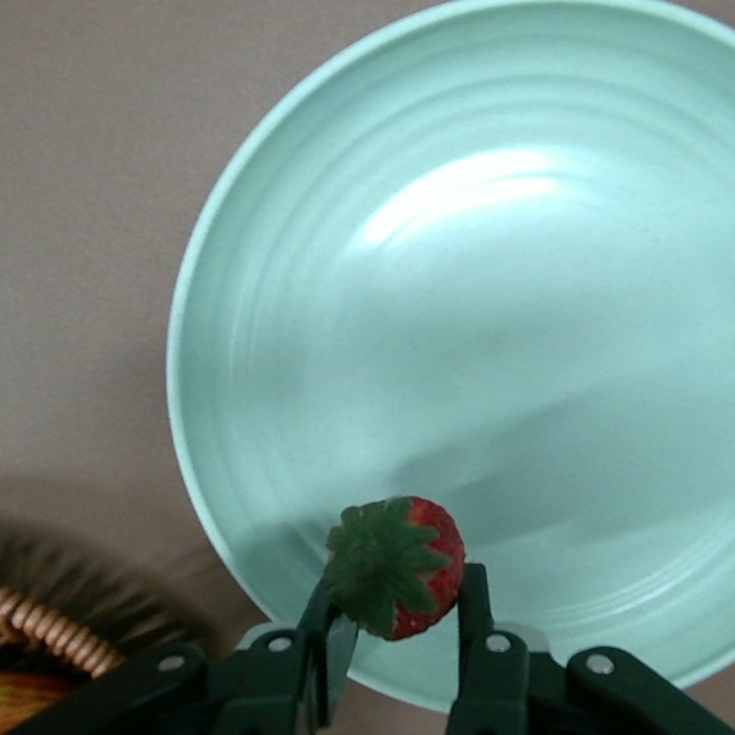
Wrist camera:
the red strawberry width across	1.2 in
